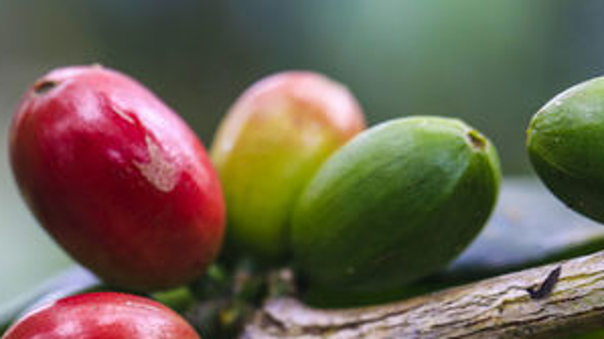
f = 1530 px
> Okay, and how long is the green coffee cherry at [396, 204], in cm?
1.5 centimetres
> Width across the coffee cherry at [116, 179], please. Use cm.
1.1 centimetres
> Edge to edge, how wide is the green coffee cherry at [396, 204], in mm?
10 millimetres
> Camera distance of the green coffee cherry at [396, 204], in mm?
98 millimetres
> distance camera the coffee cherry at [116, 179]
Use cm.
9.8 centimetres
